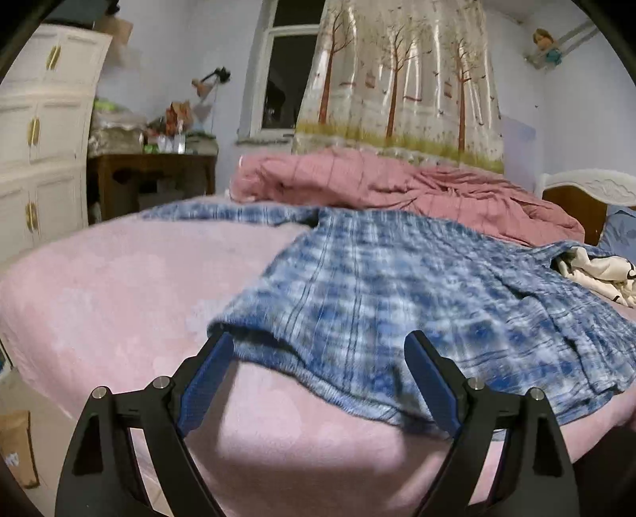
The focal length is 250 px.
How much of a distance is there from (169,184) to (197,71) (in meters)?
0.95

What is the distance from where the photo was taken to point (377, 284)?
0.24 m

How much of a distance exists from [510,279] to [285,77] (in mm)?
1908

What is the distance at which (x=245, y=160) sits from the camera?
0.81 m

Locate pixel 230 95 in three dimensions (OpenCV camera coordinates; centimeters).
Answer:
(-61.1, -120.3, 134.8)

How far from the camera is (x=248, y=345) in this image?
0.450ft

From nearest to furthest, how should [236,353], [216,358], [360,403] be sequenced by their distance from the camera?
[216,358] < [360,403] < [236,353]

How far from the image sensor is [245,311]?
15.1 cm

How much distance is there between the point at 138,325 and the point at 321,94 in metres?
1.50

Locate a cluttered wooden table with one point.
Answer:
(151, 174)

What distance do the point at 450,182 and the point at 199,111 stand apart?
67.67 inches

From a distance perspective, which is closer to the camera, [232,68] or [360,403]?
[360,403]

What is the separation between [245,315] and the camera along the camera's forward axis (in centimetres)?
14.4

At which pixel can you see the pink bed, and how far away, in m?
[119,286], 0.176 m

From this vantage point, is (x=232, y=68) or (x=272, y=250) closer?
(x=272, y=250)

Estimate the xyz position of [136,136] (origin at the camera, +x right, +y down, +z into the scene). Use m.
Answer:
(-0.870, -0.624, 0.820)

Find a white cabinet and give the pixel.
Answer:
(43, 138)

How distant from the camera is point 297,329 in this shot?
15.0 centimetres

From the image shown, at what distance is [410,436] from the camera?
0.09 metres

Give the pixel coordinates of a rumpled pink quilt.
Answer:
(398, 191)

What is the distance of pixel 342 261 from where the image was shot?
0.30m
